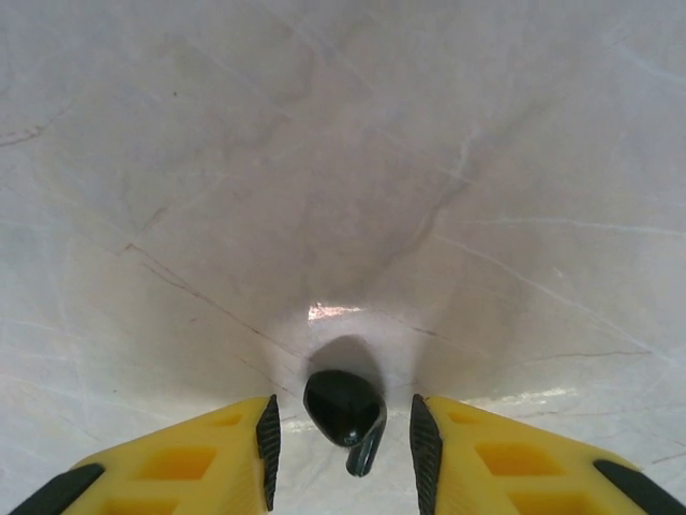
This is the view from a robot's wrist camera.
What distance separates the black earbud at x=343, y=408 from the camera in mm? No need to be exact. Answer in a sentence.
In this image, the depth of the black earbud at x=343, y=408 is roughly 87 mm.

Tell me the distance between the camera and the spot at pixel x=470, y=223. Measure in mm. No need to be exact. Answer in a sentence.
The depth at the spot at pixel x=470, y=223 is 75 mm.

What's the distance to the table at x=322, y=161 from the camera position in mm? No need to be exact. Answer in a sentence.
From where the picture was taken, the table at x=322, y=161 is about 71 mm away.

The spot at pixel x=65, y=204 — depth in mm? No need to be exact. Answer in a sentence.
In this image, the depth of the spot at pixel x=65, y=204 is roughly 76 mm.

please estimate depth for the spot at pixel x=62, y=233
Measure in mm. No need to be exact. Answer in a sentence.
The spot at pixel x=62, y=233 lies at roughly 78 mm from the camera.

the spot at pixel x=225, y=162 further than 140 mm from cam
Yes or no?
No

